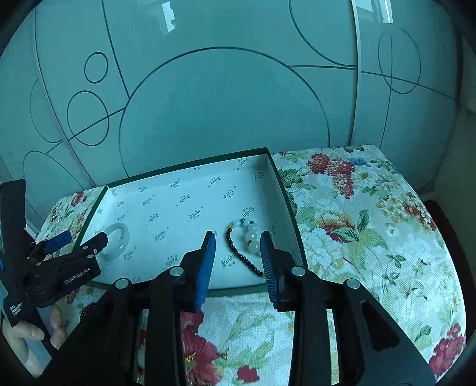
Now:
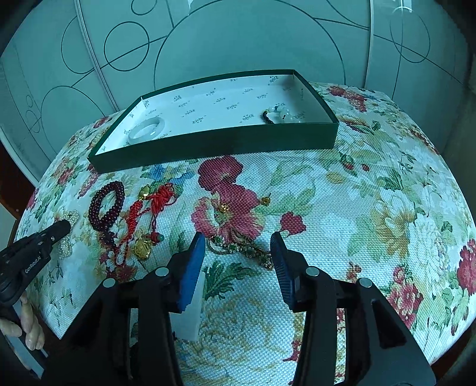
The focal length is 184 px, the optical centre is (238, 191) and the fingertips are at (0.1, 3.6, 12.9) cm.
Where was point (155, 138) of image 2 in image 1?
[122, 254]
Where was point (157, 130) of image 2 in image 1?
[124, 243]
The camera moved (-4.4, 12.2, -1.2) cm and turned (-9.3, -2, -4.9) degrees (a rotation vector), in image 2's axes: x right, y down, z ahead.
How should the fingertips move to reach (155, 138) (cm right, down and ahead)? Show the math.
Match in image 1: (122, 254)
Lens distortion: too large to triangulate
Estimated depth ≈ 25.2 cm
Right of the camera ≈ -12.6 cm
Down from the camera ≈ -8.2 cm
Offset = (right, down, depth) - fingertips = (-12.6, -8.2, 25.2) - (0.1, 3.6, 12.9) = (-12.7, -11.8, 12.3) cm
If I closed now, would that point be between the fingertips? no
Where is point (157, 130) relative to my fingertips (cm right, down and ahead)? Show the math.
Match in image 1: (124, 243)
Lens distortion: too large to triangulate
Estimated depth ≈ 25.3 cm
Right of the camera ≈ -12.4 cm
Down from the camera ≈ -9.5 cm
Offset = (right, down, depth) - fingertips = (-12.4, -9.5, 25.3) - (0.1, 3.6, 12.9) = (-12.5, -13.1, 12.4) cm
If I closed now, would that point be between the fingertips? no
